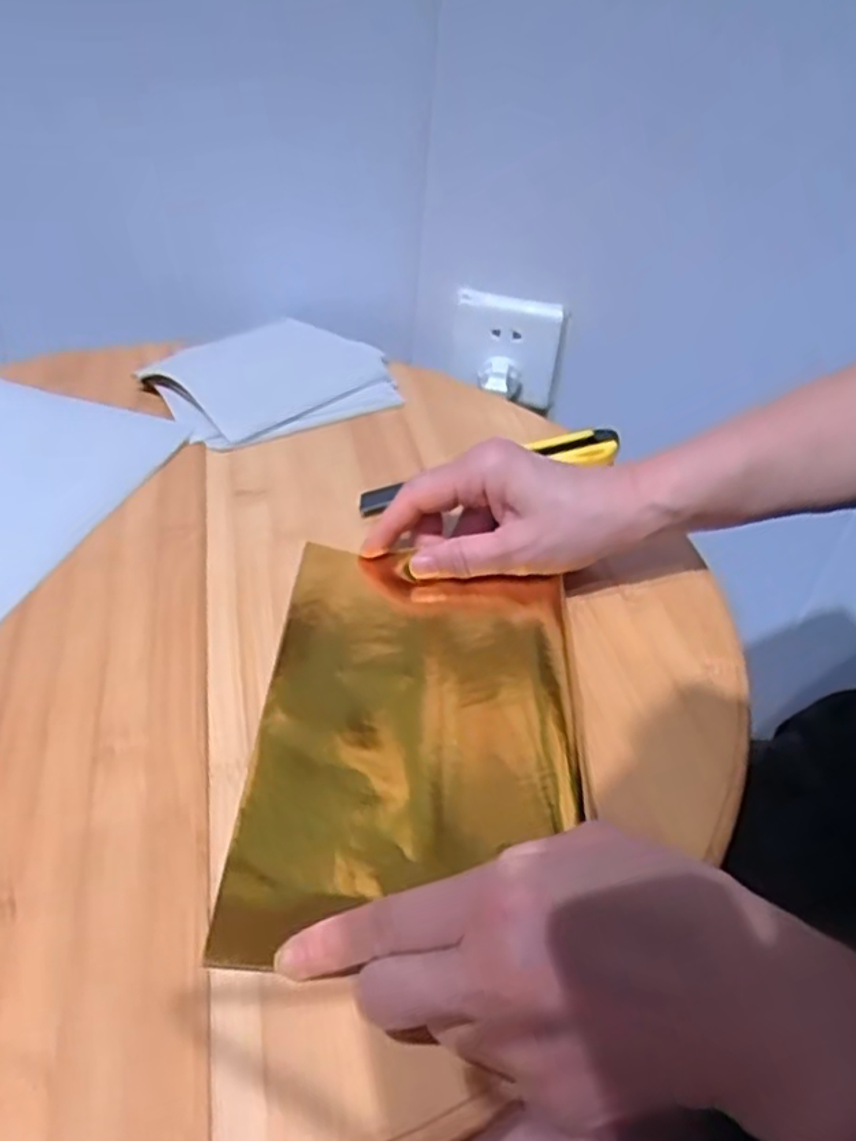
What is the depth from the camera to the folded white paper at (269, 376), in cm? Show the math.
Edges: (167, 407), (381, 353)
Physical size across the line of sight ≈ 17.1 cm
Apparent size = √((381 - 167)² + (407 - 353)²) = 221 px
Focal length ≈ 810 px
Distance = focal length · physical size / apparent size = 810 · 17.1 / 221 = 62.7 cm
